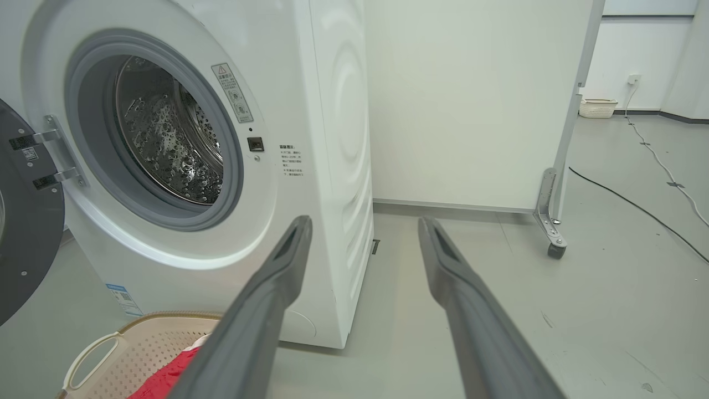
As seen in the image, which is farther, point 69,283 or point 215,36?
point 69,283

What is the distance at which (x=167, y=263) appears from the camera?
0.54 metres

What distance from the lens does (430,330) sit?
2.121ft

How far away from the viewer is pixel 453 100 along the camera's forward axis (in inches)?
32.71

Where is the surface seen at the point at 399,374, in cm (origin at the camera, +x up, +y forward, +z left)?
(-32.5, 56.1, -9.6)

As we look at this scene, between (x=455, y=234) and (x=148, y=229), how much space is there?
0.91 metres

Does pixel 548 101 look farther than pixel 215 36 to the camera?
Yes

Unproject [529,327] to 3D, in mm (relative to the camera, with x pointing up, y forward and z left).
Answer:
(-255, 625, -414)

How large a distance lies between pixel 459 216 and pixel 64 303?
53.97 inches

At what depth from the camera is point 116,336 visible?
505mm

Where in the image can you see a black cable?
(638,206)

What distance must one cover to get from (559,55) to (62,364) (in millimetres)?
1485

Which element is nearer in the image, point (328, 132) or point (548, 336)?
point (328, 132)

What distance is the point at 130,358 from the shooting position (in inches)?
20.66

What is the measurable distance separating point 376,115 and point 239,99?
60.3 cm

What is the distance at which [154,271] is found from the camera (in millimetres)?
569

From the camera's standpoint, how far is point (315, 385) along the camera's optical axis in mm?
552

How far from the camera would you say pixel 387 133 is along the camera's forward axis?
3.055 feet

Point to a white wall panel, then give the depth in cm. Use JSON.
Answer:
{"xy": [471, 100], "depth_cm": 81.9}
